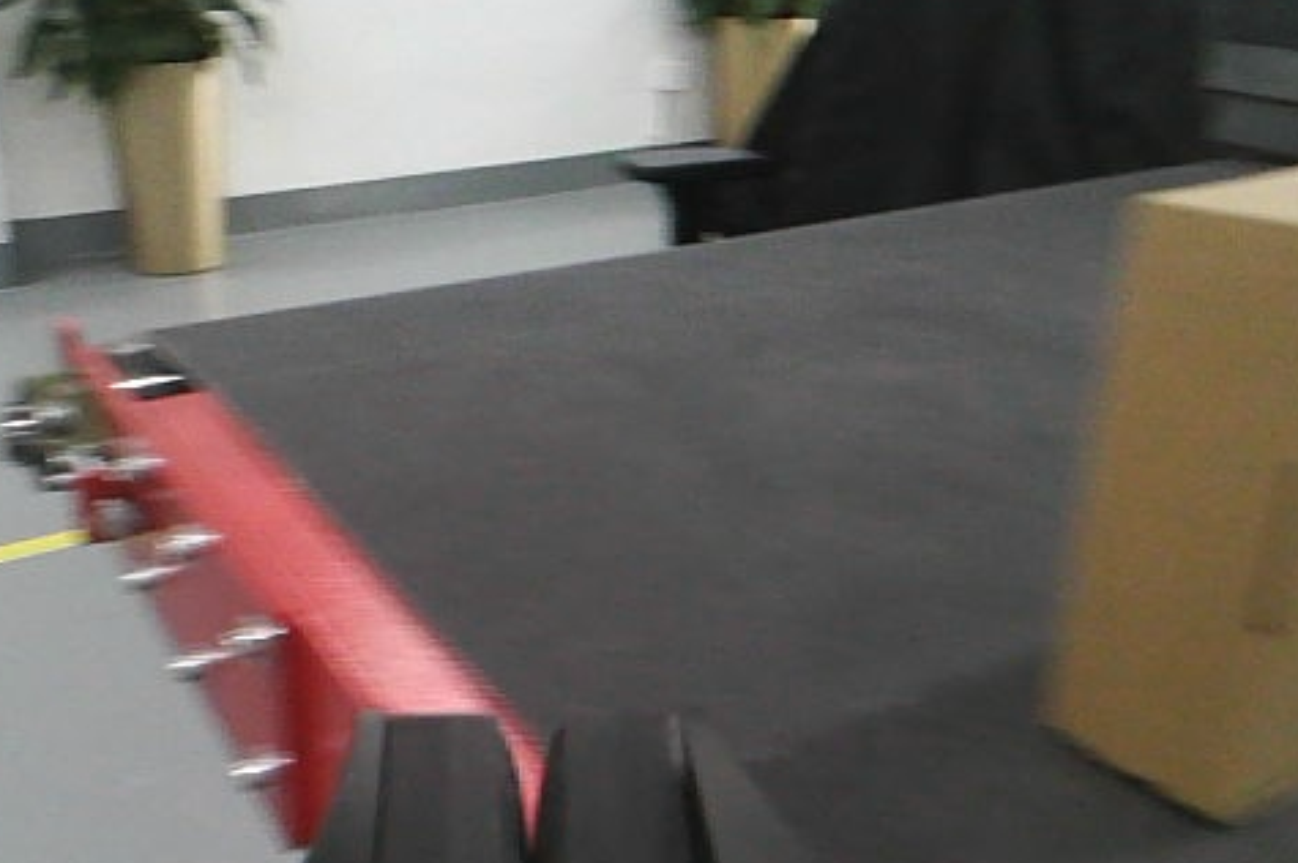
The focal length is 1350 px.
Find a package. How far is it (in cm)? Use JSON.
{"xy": [1252, 520], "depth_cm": 34.0}
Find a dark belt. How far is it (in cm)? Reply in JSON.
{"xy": [750, 435], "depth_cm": 65.4}
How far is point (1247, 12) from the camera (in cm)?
144.5
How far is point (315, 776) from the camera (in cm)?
45.9
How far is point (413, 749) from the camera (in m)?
0.111
